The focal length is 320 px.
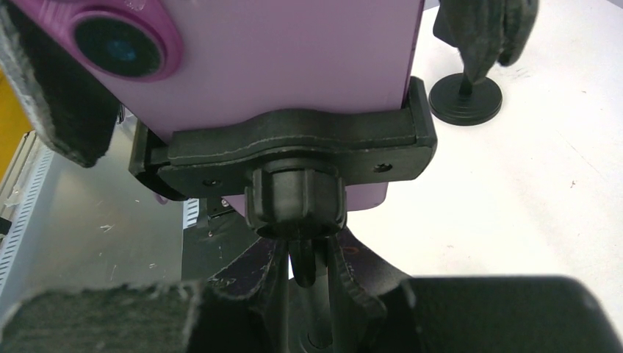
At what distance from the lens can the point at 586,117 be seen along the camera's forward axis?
459 millimetres

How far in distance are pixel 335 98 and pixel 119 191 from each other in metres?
0.628

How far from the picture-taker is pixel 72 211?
23.40 inches

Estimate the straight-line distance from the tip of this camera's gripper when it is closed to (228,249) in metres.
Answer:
0.344

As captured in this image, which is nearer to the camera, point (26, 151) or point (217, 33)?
point (217, 33)

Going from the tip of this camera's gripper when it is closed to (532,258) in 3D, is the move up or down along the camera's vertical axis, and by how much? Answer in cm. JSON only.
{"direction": "down", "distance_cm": 7.5}

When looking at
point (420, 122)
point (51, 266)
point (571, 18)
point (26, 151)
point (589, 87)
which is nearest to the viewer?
point (420, 122)

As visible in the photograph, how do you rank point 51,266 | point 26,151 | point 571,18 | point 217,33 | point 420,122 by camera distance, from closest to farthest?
point 217,33 < point 420,122 < point 51,266 < point 571,18 < point 26,151

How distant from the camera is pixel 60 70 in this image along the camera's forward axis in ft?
0.240

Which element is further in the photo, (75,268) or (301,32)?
(75,268)

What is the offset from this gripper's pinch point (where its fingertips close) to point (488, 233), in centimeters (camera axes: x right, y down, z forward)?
(22.4, 5.0, 24.7)

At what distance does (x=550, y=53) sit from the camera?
0.546 metres

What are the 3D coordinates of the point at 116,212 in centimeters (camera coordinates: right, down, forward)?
(-35.1, 5.9, 56.6)

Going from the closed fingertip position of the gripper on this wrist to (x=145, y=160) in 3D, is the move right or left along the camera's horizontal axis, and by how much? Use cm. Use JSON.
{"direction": "left", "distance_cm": 4.8}

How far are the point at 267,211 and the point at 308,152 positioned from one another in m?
0.020

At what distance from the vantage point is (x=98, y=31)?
62mm

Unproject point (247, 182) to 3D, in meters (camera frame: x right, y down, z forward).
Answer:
(-0.020, 0.001, 0.100)

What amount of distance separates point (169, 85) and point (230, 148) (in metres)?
0.022

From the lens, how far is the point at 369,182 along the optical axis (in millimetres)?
107

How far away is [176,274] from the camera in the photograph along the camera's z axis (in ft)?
1.524

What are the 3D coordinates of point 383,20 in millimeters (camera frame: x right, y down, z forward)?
(15, -34, 67)

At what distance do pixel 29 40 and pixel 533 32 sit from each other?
739mm

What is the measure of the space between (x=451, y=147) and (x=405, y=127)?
435 millimetres

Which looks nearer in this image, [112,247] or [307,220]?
[307,220]

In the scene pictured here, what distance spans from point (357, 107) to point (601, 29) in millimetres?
717

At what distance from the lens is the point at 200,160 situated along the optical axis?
9.2 cm

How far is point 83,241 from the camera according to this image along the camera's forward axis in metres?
0.544
